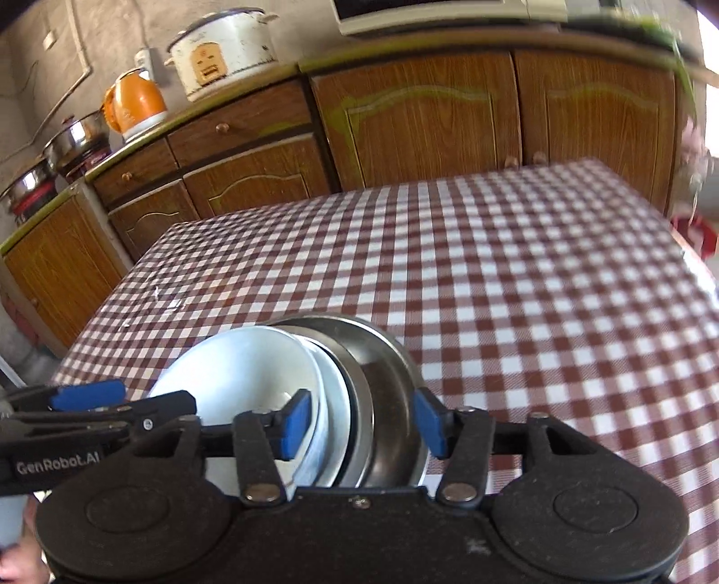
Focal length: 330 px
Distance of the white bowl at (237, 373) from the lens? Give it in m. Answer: 0.178 m
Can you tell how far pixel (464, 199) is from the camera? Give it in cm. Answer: 43.0 cm
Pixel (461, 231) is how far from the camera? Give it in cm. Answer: 37.6 cm
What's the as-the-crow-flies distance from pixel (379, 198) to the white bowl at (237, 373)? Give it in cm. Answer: 39.4 cm
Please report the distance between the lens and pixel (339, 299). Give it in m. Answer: 0.340 m
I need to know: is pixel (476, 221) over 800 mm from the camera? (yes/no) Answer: no
